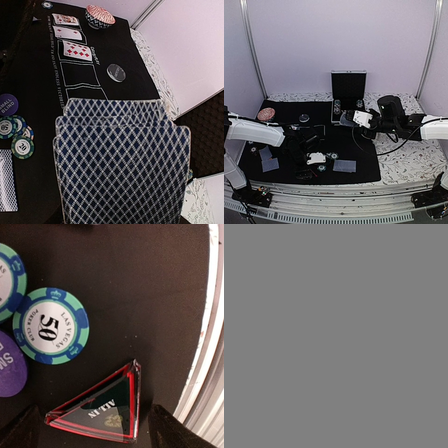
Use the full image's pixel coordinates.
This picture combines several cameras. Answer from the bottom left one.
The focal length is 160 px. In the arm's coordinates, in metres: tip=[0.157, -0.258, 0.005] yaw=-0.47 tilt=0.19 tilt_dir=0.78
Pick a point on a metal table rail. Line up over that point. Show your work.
Metal table rail: at (221, 340)
Spot straight below the gripper: (94, 414)
Error right in the picture ≈ 0.112 m
Error up in the picture ≈ 0.040 m
Picture right, in the arm's axes = (cos(yaw), sin(yaw)) = (cos(-0.47), sin(-0.47)) = (0.892, -0.453)
Picture up, in the arm's axes = (-sin(yaw), cos(yaw)) = (0.453, 0.892)
Move = error right × picture right + error up × picture up = 0.112 × (0.892, -0.453) + 0.040 × (0.453, 0.892) = (0.118, -0.015) m
Target = tip + move = (0.157, -0.258) + (0.118, -0.015) = (0.275, -0.273) m
Length of the move = √(0.118² + (-0.015)²) = 0.119 m
Already lined up (within 0.02 m)? 0.119 ≥ 0.02, so no
